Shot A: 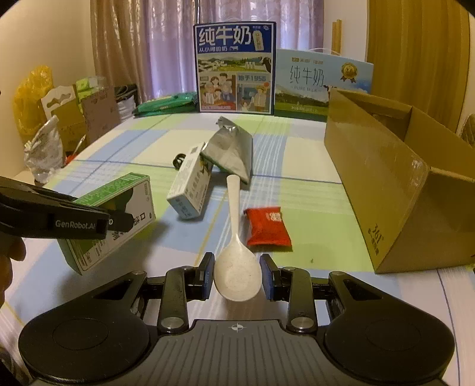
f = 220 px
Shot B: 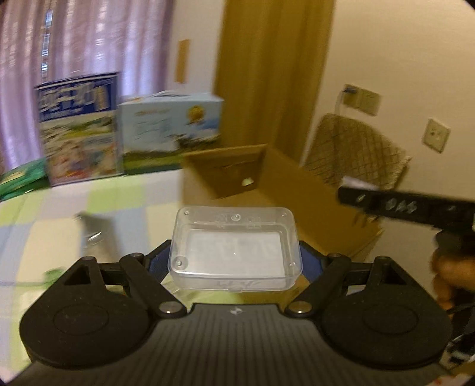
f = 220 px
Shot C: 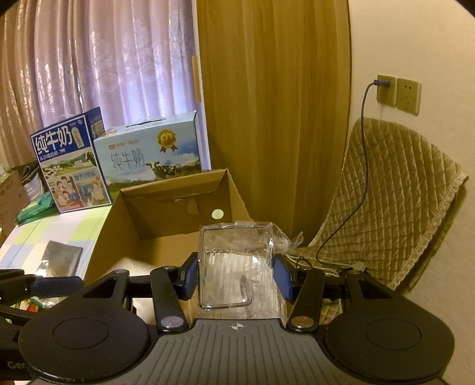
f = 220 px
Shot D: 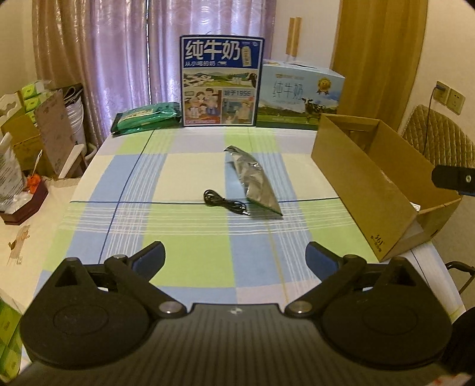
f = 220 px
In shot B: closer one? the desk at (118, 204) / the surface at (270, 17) the desk at (118, 204)
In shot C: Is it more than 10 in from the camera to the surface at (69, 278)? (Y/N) N
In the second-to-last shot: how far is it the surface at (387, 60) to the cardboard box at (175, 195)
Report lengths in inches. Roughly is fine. approx. 27 in
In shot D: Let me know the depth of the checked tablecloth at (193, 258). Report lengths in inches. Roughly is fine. approx. 13 in
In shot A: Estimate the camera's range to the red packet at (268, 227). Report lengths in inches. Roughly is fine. approx. 9 in
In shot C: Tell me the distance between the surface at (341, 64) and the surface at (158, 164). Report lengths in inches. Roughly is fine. approx. 26 in
